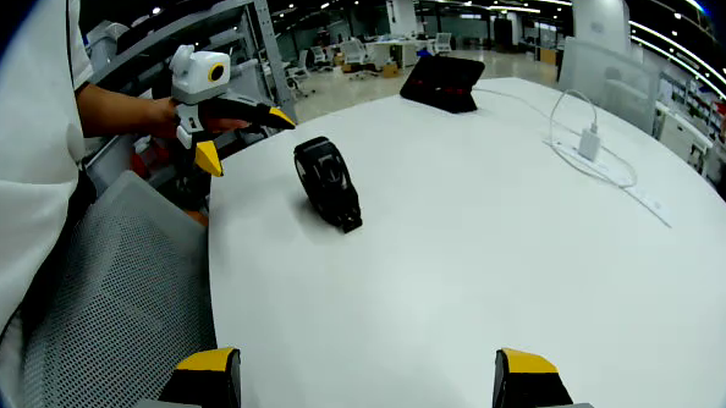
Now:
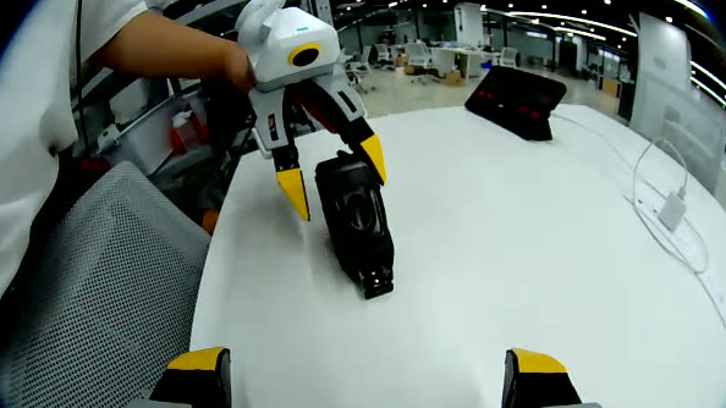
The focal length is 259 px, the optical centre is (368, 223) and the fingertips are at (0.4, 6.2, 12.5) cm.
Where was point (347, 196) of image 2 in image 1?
[322, 159]
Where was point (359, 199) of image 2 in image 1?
[330, 162]
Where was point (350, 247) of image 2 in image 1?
[326, 200]
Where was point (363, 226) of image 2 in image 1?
[335, 179]
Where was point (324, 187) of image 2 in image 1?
[304, 159]
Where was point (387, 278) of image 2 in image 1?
[356, 215]
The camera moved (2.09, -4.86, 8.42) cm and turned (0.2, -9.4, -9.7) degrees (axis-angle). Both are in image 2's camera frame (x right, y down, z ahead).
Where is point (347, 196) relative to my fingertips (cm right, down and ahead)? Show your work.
Same point in image 1: (322, 159)
Lens distortion: small
With the camera's turn undone = (322, 159) rotated by (-0.2, 9.4, 9.7) degrees = (376, 158)
Parallax in y = 158 - 196 = -38 px
Pixels from centre = 158 - 223 = -65 px
Depth = (focal length * move down - pixels from centre * move ahead) / parallax = (259 * (-4.86) - (-65) * 8.42) / (-38) = (-1258.74 - (-547.3)) / (-38) = -711.44 / (-38) = 18.7 cm
Right of the camera = (x - centre x) * depth / focal length = (347 - 368) * 18.7 / 259 = -1.5 cm
Down from the camera = (y - centre y) * depth / focal length = (196 - 223) * 18.7 / 259 = -1.9 cm
Offset = (right, down, depth) - fingertips = (-1.5, -1.9, 18.7) - (0.4, 6.2, 12.5) = (-1.9, -8.1, 6.2) cm
Between the fingers? no
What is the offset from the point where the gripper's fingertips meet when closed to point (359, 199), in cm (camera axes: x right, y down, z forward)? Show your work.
Same point in image 1: (330, 162)
Lens distortion: small
With the camera's turn undone = (330, 162) rotated by (-0.2, 9.4, 9.7) degrees = (383, 161)
Parallax in y = 161 - 199 = -38 px
Pixels from centre = 161 - 223 = -62 px
Depth = (focal length * move down - pixels from centre * move ahead) / parallax = (259 * (-4.86) - (-62) * 8.42) / (-38) = (-1258.74 - (-522.04)) / (-38) = -736.7 / (-38) = 19.4 cm
Right of the camera = (x - centre x) * depth / focal length = (359 - 368) * 19.4 / 259 = -0.7 cm
Down from the camera = (y - centre y) * depth / focal length = (199 - 223) * 19.4 / 259 = -1.8 cm
Offset = (right, down, depth) - fingertips = (-0.7, -1.8, 19.4) - (0.4, 6.2, 12.5) = (-1.1, -8.0, 6.9) cm
Between the fingers? no
